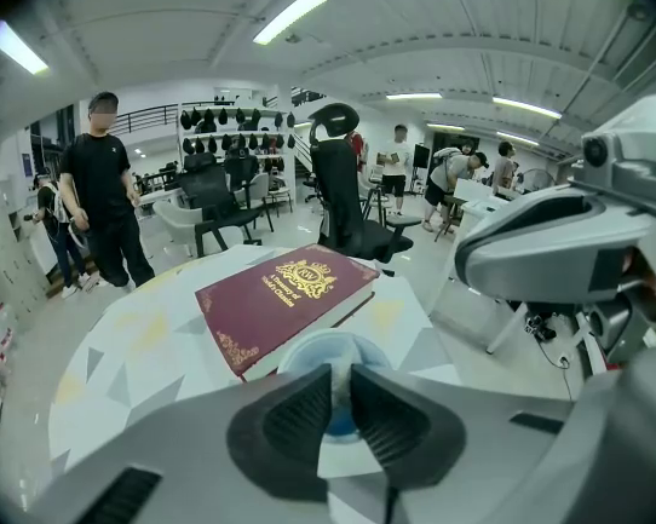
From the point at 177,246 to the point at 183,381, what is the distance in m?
2.753

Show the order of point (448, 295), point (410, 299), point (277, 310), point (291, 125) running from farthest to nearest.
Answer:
1. point (291, 125)
2. point (448, 295)
3. point (410, 299)
4. point (277, 310)

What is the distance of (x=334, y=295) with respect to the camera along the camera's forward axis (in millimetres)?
219

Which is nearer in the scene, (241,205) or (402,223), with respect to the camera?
(402,223)

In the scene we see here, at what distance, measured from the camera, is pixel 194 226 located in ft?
2.938

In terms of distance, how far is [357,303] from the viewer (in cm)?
25.1

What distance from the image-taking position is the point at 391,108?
3.803 metres

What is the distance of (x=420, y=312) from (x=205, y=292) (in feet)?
1.050

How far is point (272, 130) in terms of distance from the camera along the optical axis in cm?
288.9

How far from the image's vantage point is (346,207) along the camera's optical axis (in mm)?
948

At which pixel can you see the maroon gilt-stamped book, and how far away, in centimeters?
(285, 299), 21.2 centimeters

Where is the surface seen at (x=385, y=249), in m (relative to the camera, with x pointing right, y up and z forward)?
(0.391, 0.086, 1.209)

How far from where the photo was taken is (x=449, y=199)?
191.8cm

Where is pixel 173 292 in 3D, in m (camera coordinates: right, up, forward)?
(-0.291, -0.052, 0.285)

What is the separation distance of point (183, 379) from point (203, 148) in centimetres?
324.8

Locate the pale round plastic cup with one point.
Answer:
(310, 355)

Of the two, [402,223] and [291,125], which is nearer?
[402,223]

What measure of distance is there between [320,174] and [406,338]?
1051 mm

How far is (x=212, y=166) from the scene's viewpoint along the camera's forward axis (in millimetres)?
1710
